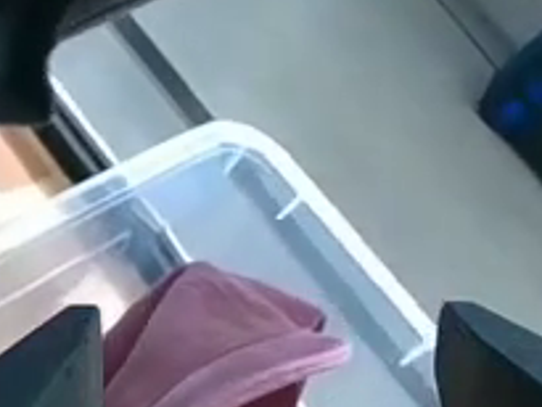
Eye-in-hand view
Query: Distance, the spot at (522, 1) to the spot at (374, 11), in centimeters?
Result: 80.2
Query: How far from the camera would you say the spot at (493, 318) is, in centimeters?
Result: 10.1
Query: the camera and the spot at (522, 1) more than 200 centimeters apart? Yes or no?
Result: Yes
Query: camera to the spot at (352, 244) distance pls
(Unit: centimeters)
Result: 40.0
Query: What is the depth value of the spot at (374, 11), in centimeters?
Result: 259.5
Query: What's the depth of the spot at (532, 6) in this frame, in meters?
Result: 3.137
